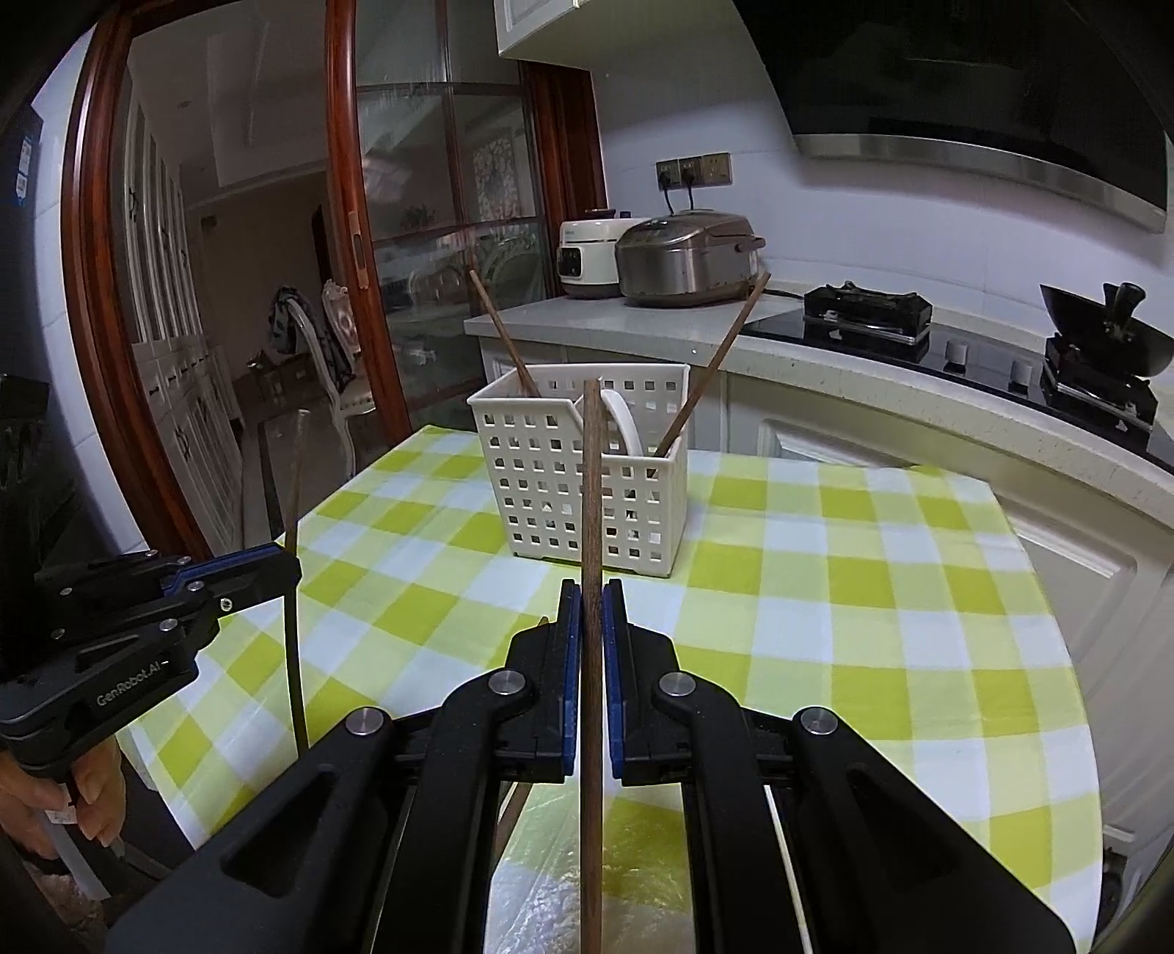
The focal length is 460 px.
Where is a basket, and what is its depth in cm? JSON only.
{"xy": [532, 439], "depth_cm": 31.8}
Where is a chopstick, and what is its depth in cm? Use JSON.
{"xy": [679, 428], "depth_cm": 31.1}
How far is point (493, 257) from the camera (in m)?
1.294
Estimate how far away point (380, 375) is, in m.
1.130
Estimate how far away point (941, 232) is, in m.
0.642
